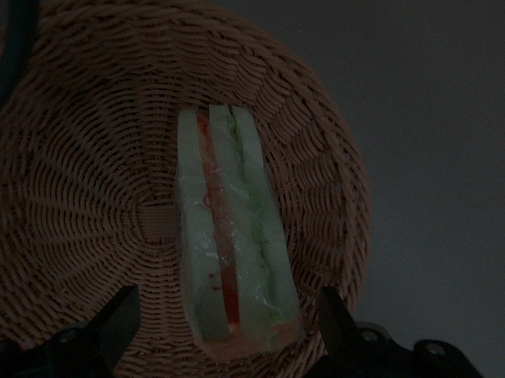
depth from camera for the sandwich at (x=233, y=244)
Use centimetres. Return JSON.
{"estimate_cm": 14.0}
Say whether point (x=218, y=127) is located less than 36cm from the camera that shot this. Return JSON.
{"estimate": true}
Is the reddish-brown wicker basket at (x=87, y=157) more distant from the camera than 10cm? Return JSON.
{"estimate": true}
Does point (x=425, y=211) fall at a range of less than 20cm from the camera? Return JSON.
{"estimate": false}
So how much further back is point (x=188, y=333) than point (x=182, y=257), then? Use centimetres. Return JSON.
{"estimate_cm": 8.5}
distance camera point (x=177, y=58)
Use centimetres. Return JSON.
{"estimate_cm": 20.4}
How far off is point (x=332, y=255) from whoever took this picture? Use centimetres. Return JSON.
{"estimate_cm": 20.9}
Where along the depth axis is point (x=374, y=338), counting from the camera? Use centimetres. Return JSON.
{"estimate_cm": 10.2}
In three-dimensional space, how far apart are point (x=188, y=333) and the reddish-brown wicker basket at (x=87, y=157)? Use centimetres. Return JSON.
{"estimate_cm": 16.2}
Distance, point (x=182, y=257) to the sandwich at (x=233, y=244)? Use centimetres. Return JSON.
{"estimate_cm": 4.2}
